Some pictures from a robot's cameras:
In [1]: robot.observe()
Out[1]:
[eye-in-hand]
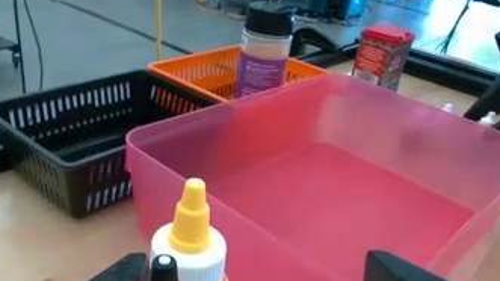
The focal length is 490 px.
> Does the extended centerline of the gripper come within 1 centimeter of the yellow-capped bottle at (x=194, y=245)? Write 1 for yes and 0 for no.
0
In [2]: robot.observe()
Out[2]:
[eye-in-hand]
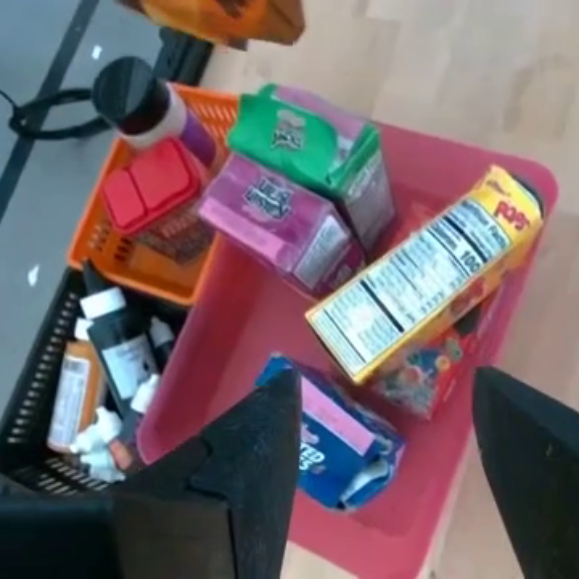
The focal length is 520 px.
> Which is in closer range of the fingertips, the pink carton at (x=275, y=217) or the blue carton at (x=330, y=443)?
the blue carton
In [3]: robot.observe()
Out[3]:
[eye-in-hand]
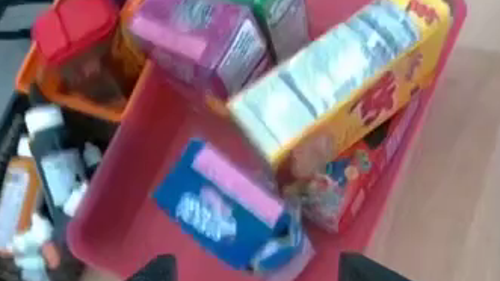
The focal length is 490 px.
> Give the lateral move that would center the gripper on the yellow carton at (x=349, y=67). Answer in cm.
6.0 centimeters to the right
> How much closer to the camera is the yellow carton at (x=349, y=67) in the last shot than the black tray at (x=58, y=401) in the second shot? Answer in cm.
12.2 centimeters
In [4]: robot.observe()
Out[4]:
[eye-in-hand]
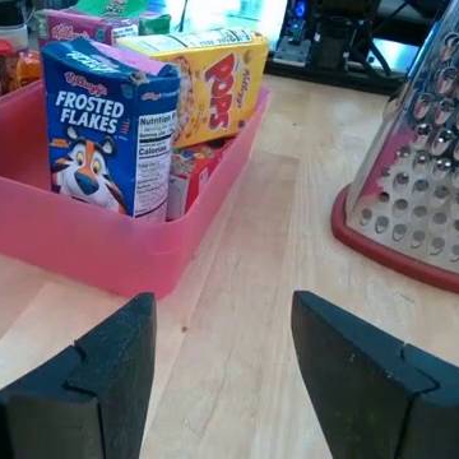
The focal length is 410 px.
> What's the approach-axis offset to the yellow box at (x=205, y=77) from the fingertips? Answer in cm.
22.7 centimeters
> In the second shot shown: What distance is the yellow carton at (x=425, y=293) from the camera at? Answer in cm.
24.4 centimeters
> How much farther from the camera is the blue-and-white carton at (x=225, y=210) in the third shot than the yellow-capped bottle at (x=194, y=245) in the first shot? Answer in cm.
7.9 centimeters
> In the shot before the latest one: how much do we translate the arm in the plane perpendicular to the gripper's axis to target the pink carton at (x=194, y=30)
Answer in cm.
2.0 centimeters to the left and 4.3 centimeters up
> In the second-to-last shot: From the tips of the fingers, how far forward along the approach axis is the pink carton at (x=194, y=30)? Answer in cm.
19.7 centimeters
